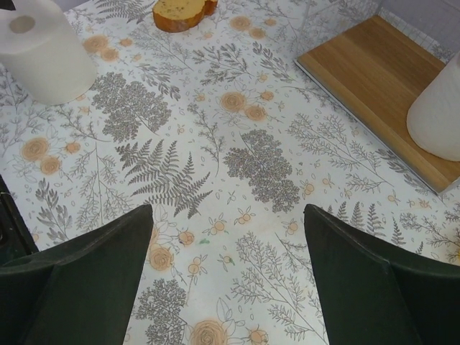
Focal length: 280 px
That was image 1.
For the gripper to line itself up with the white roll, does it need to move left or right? Left
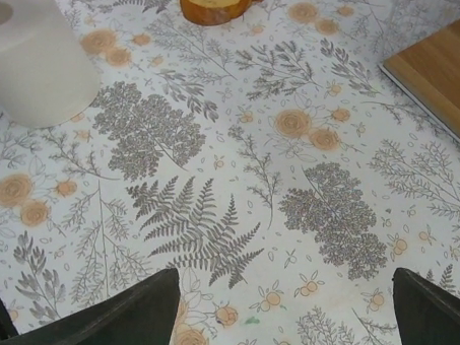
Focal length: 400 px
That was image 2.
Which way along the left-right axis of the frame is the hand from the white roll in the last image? Right
